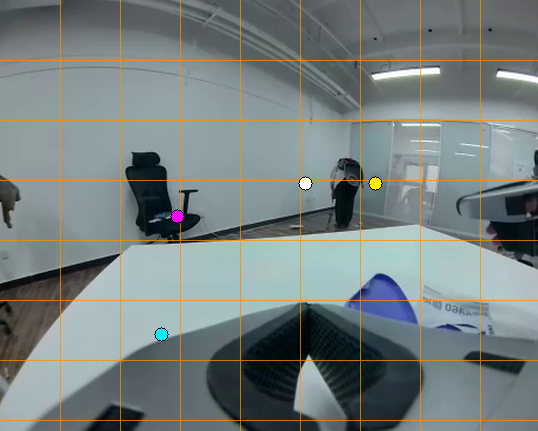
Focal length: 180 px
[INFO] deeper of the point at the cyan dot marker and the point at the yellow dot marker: the point at the yellow dot marker
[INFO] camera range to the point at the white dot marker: 3.5 m
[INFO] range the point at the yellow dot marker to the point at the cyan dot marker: 4.5 m
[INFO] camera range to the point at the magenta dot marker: 1.9 m
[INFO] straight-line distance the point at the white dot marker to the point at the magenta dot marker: 2.5 m
